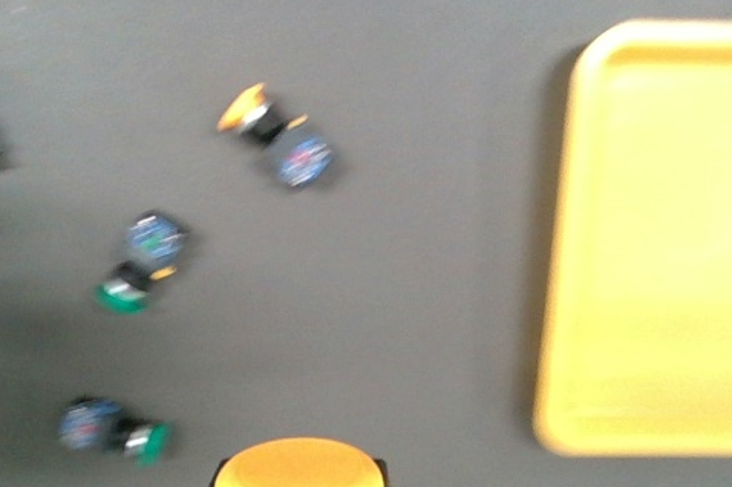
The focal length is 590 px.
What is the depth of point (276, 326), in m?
0.498
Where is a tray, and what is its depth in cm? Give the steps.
Pixel: (680, 328)
Edges: (674, 22), (674, 454)
Span in pixels = 454 − 22 = 432 px
Physical span ≈ 34.0 cm
Distance from the camera = focal length × physical span / span in pixels = 590 × 34.0 / 432 = 46.4 cm
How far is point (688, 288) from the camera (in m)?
0.485
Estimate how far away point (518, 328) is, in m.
0.497
